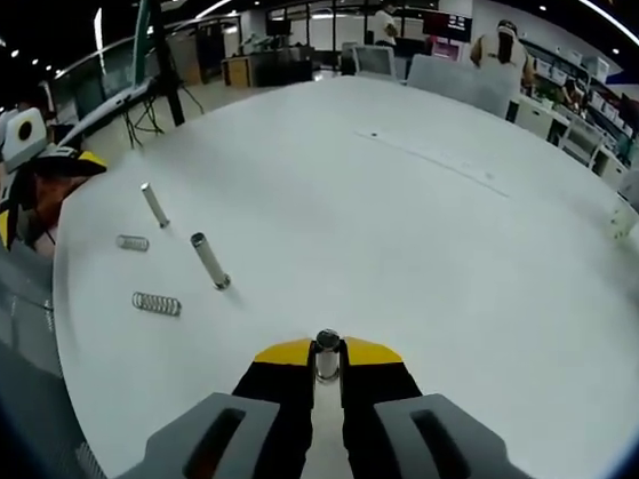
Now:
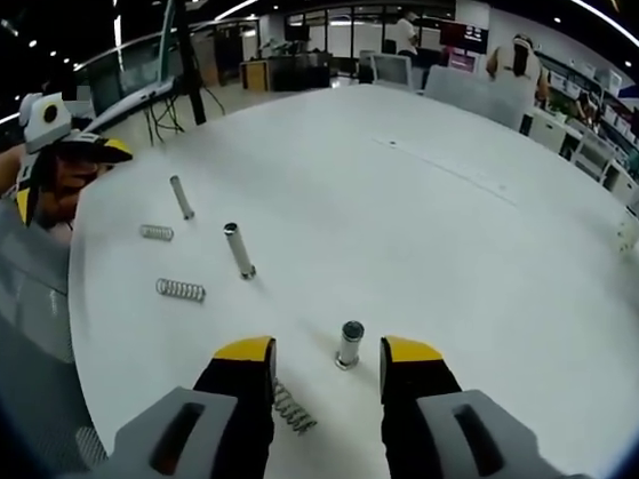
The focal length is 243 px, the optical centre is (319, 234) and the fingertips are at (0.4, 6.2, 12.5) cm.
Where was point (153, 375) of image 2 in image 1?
[137, 391]
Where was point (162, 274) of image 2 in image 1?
[139, 287]
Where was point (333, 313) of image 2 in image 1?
[310, 321]
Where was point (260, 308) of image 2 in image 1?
[236, 318]
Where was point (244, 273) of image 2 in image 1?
[217, 283]
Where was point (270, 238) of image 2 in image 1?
[245, 243]
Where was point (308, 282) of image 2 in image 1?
[284, 289]
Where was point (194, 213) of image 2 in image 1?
[169, 221]
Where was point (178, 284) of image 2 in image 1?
[154, 297]
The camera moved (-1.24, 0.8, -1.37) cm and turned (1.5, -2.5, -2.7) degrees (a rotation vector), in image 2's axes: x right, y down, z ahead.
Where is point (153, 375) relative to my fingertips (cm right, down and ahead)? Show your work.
Same point in image 1: (137, 391)
Lens distortion: too large to triangulate
Depth by eye ≈ 13.6 cm
Right of the camera ≈ -13.3 cm
Down from the camera ≈ 11.3 cm
From the fingertips = (right, down, depth) - fingertips = (-13.3, 11.3, 13.6) - (0.4, 6.2, 12.5) = (-13.7, 5.1, 1.1) cm
Between the fingers? no
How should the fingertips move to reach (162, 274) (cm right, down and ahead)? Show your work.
Same point in image 1: (139, 287)
Lens distortion: too large to triangulate
Depth by eye ≈ 21.1 cm
Right of the camera ≈ -16.2 cm
Down from the camera ≈ 4.2 cm
From the fingertips = (right, down, depth) - fingertips = (-16.2, 4.2, 21.1) - (0.4, 6.2, 12.5) = (-16.6, -2.0, 8.6) cm
Between the fingers? no
